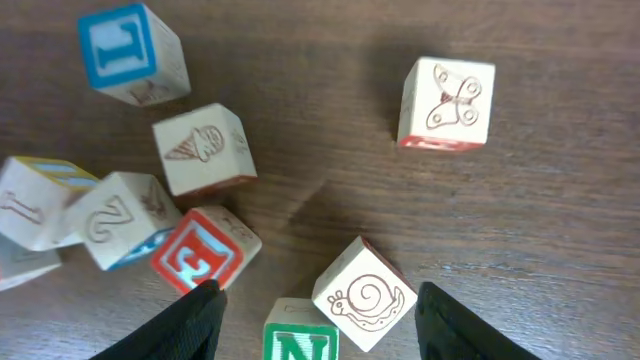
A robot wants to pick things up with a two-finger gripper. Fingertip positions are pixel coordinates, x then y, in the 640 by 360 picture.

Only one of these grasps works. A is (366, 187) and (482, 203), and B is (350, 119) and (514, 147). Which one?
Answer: B

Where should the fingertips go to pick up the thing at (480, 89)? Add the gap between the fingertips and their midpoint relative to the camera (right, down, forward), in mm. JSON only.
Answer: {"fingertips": [[376, 106], [492, 120]], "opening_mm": 52, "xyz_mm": [53, -30, 148]}

